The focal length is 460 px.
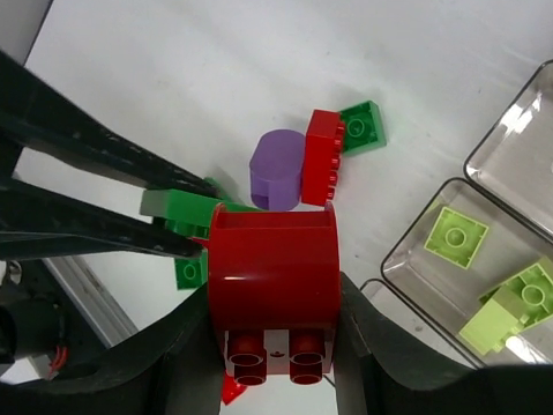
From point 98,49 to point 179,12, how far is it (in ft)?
0.38

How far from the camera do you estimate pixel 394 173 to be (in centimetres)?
34.0

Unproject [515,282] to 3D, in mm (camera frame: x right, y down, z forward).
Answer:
(150, 47, 276)

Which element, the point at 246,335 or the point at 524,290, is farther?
the point at 524,290

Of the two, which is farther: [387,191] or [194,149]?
[194,149]

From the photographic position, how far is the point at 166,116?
0.45 metres

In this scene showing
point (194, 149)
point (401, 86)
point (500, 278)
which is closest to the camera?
point (500, 278)

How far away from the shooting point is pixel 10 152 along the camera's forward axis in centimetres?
16.7

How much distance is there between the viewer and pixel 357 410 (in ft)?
0.26

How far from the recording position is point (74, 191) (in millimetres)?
519

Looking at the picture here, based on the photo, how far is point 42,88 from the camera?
4.90 inches

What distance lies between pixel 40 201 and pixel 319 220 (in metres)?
0.07

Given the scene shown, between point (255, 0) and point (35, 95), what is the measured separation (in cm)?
32.0

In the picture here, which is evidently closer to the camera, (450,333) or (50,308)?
(450,333)

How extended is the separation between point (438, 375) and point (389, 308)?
0.933 feet

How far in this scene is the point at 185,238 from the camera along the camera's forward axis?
0.15 m

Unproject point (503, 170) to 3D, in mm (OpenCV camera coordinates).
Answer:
(154, -25, 302)

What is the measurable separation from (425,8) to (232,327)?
30.0 cm

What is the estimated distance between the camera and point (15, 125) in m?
0.12

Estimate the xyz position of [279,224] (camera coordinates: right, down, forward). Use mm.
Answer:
(1, 5, 122)

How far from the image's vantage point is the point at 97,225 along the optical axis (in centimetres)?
13.3

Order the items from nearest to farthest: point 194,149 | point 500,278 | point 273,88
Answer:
point 500,278 < point 273,88 < point 194,149

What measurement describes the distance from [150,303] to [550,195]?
1.197 ft
